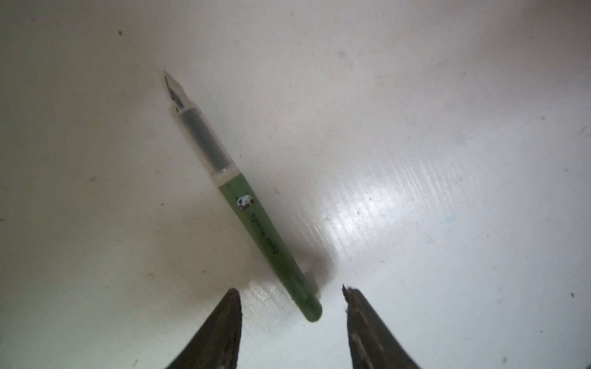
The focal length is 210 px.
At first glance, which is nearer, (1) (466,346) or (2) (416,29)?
(2) (416,29)

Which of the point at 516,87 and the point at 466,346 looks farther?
the point at 466,346

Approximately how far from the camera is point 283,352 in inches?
4.64

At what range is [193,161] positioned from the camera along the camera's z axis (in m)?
0.093

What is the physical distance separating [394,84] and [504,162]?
2.83 inches

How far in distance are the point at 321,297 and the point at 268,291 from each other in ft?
0.095

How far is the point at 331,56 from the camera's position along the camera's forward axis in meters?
0.089

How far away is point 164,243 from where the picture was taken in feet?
0.326

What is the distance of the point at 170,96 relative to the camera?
0.088m

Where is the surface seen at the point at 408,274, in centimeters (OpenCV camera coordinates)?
(6.2, 4.6, 11.3)

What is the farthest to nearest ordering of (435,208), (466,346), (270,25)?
(466,346) > (435,208) > (270,25)

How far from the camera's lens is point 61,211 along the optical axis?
0.092m

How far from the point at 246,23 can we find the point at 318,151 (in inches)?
2.27

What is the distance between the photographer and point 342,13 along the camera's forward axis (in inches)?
3.39

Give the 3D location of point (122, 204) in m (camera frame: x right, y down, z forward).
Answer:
(-0.079, 0.009, 0.094)

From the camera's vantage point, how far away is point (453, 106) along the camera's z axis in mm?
98
